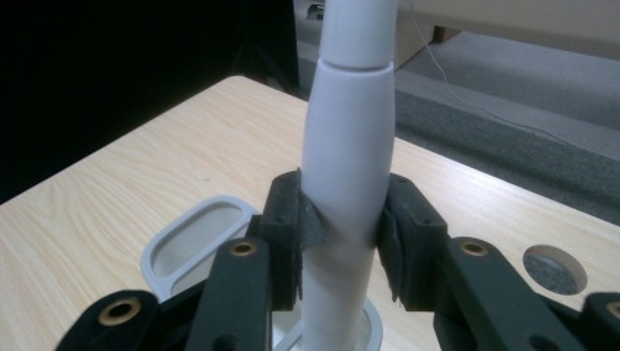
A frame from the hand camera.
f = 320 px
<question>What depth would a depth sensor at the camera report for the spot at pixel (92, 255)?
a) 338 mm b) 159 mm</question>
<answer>a</answer>
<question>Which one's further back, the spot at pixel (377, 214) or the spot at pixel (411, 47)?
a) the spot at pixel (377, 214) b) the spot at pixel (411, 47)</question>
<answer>b</answer>
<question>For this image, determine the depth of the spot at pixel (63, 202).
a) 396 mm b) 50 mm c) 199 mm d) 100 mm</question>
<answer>a</answer>
